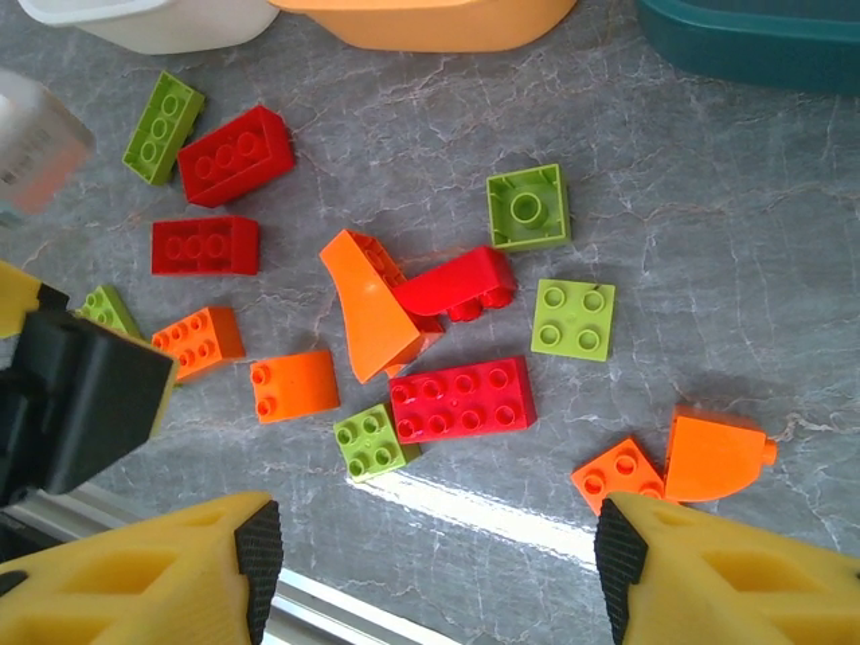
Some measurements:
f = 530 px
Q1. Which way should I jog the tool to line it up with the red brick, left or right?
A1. To grasp the red brick, the jaws have to slide right.

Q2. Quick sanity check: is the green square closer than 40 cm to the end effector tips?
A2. Yes.

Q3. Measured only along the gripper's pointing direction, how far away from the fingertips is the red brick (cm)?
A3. Counting only the direction the gripper points, the red brick is ahead of the jaw tips by 12.9 cm.

